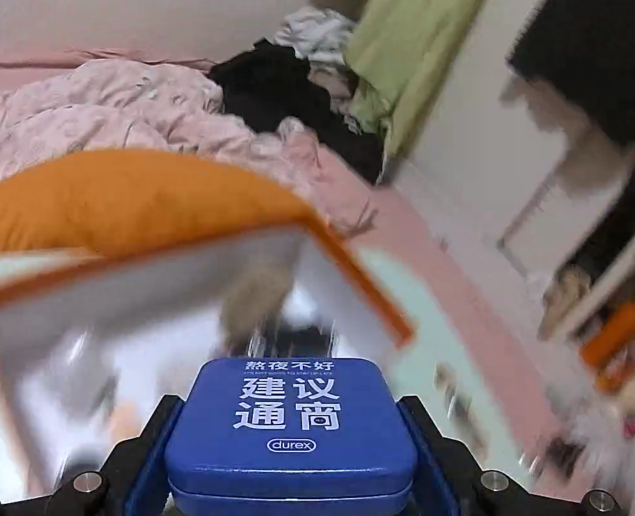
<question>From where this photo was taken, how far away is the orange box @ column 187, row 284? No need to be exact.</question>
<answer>0.24m</answer>
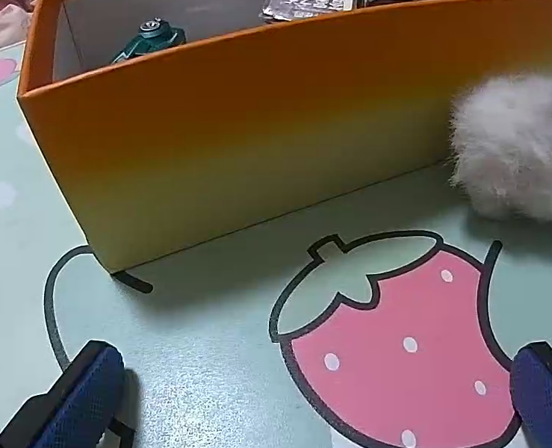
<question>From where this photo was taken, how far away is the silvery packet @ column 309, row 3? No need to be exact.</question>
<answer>0.17m</answer>
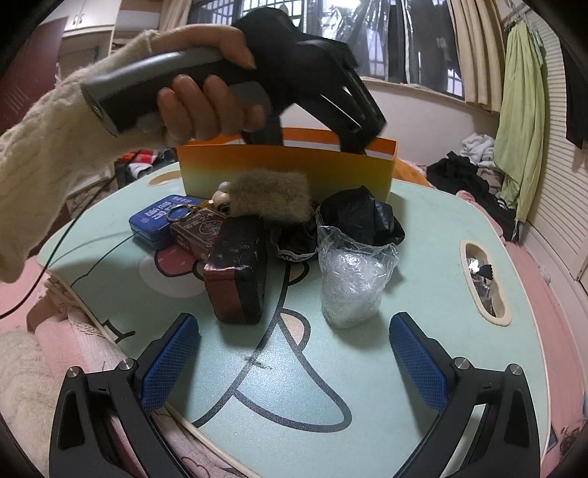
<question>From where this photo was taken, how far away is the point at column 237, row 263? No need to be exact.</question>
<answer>0.10m</answer>
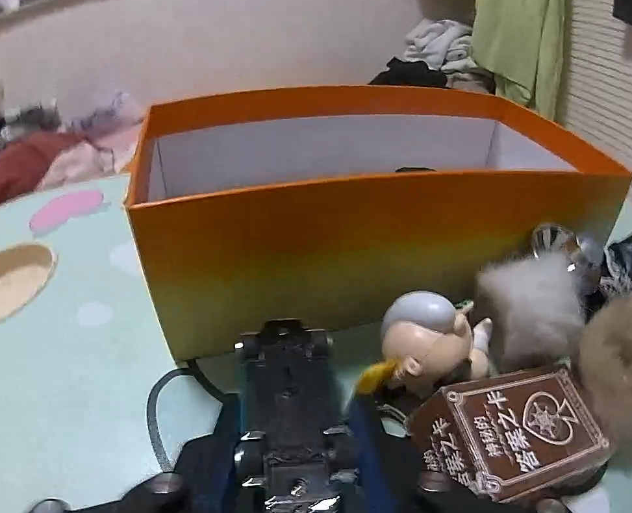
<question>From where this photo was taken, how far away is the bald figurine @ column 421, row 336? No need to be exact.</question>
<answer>0.12m</answer>
